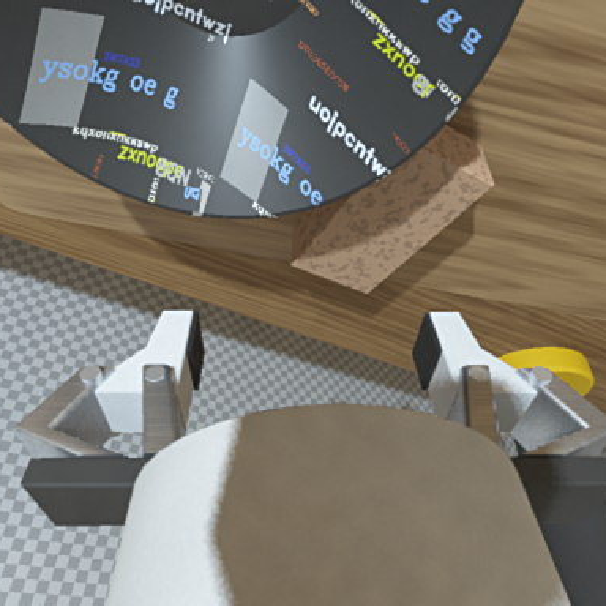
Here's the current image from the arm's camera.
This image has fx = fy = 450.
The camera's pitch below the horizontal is 36°.
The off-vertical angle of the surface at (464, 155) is 0°.
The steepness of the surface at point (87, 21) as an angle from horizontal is 44°.
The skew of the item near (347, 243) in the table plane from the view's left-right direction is 60°.
